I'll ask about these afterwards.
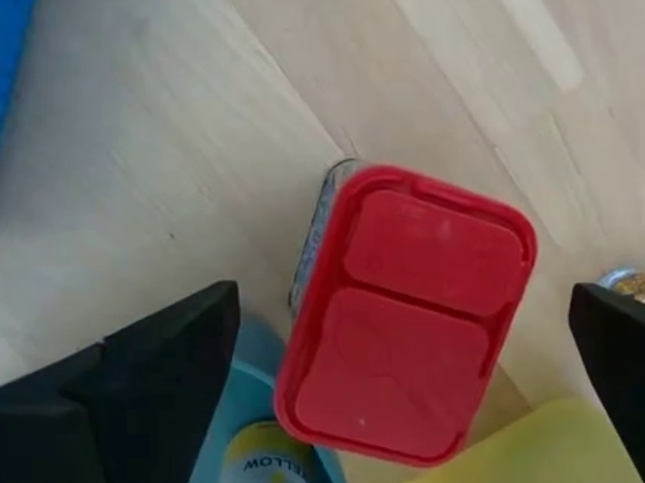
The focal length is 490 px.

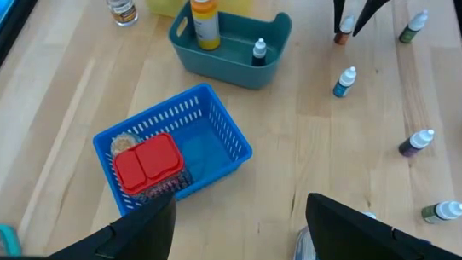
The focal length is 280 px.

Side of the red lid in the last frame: left.
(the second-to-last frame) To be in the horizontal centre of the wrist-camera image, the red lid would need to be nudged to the left.
